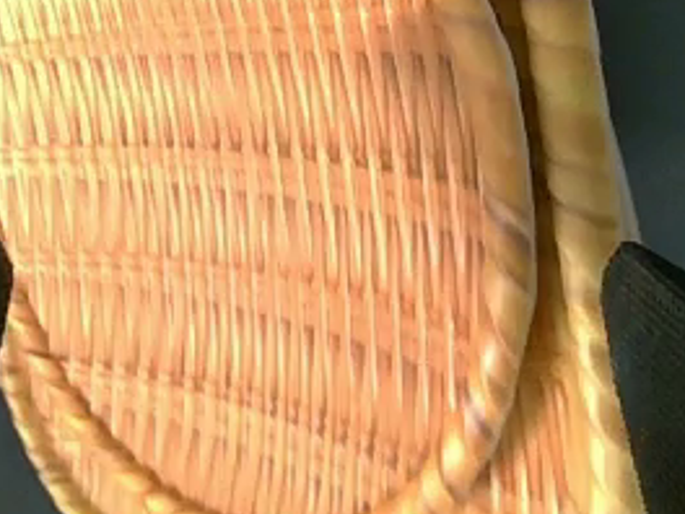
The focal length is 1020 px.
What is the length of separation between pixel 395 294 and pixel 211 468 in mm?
81

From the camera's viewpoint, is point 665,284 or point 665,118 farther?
point 665,118

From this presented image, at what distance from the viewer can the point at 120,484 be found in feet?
0.90

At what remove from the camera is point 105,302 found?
25.8cm

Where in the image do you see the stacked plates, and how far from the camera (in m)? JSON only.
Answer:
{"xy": [242, 164], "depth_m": 0.212}

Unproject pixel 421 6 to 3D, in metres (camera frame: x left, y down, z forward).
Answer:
(-0.013, -0.041, 0.165)

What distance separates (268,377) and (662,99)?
0.336 feet

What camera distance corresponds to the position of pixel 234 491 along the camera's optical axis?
0.24 metres

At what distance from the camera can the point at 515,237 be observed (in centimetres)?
16.4

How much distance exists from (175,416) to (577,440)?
0.11 meters

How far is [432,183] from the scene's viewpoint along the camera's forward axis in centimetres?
17.5

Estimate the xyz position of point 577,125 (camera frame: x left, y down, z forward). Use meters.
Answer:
(-0.037, -0.021, 0.159)

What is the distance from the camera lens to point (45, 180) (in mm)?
260

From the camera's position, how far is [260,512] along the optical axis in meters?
0.24

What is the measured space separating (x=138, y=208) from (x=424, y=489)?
3.68 inches

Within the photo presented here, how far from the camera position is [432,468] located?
0.19 metres

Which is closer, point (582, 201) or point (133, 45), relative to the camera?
point (582, 201)
